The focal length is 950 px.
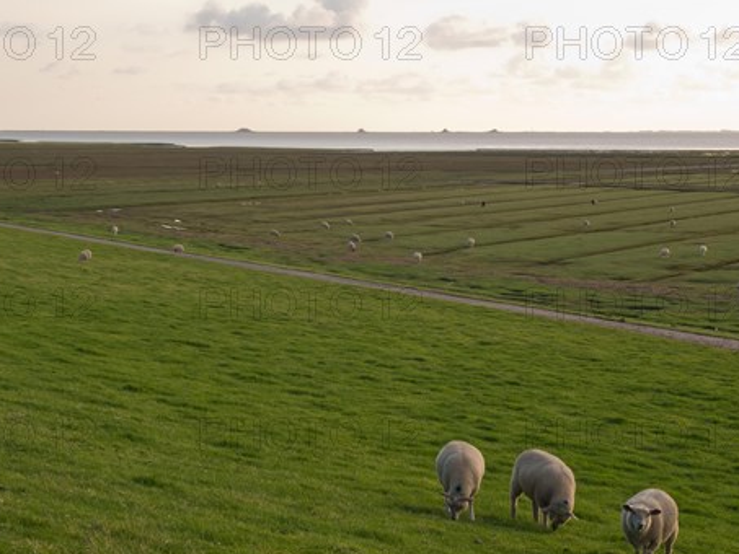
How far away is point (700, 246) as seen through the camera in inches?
3111

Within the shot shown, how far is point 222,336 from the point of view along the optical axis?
40.2 metres

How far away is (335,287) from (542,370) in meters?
19.9

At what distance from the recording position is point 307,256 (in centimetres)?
7475

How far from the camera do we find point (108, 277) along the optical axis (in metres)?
51.5

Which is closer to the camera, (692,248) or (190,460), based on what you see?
(190,460)

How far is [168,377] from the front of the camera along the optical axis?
32214mm

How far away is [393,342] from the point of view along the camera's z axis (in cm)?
4233

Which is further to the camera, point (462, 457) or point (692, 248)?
point (692, 248)

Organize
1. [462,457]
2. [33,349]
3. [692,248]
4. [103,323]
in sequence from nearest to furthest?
[462,457] → [33,349] → [103,323] → [692,248]

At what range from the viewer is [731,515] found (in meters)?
24.3

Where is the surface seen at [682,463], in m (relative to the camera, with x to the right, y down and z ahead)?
(9.31, 5.55, 28.50)

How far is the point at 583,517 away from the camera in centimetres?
2232

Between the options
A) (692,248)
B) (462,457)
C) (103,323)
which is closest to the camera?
(462,457)

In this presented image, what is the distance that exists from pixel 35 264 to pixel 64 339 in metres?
19.2

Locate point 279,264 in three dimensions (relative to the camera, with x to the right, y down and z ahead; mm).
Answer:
(-6440, -875, 68178)

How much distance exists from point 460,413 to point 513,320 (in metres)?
18.6

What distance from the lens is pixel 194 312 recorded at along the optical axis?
44825mm

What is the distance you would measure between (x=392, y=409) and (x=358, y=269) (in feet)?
123

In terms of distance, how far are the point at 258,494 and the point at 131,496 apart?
2.87m

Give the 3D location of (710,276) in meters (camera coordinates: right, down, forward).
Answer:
(24.20, -0.06, 67.85)

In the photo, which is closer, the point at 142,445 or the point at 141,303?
the point at 142,445

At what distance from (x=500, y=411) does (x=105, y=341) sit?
15.1 metres
